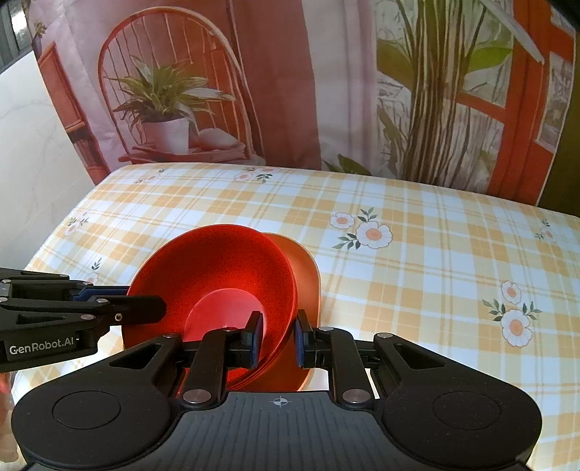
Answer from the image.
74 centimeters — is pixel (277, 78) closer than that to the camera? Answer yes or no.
yes

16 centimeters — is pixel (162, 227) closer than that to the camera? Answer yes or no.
no

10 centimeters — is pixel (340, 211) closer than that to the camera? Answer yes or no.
no

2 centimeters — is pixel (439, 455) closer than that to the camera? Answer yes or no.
no

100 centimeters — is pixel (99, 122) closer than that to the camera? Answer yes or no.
yes

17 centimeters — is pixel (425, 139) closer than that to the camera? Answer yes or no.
no

